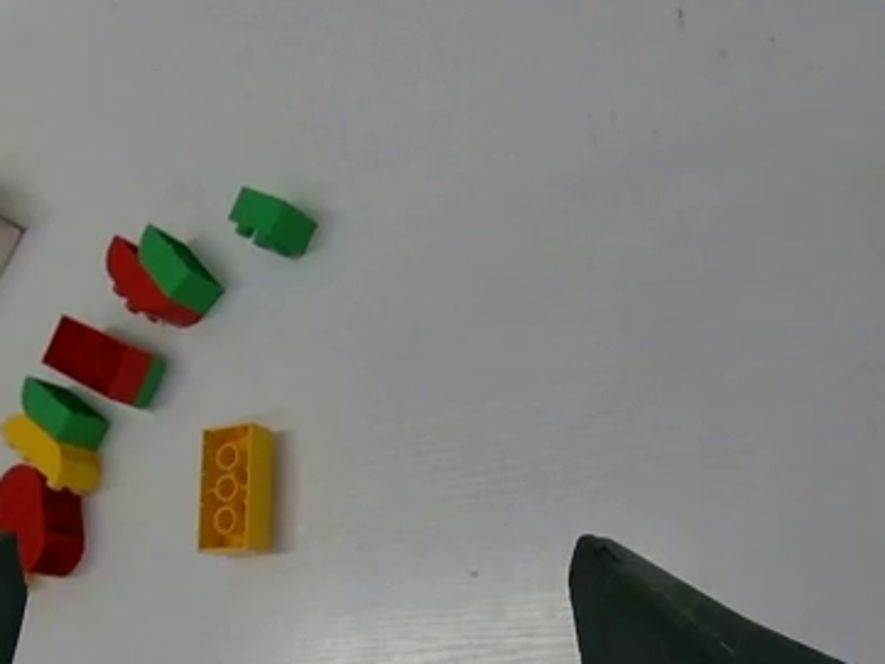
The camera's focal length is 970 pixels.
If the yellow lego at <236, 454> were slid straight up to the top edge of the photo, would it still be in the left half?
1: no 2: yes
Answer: 2
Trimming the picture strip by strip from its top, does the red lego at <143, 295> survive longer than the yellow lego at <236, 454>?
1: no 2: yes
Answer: 1
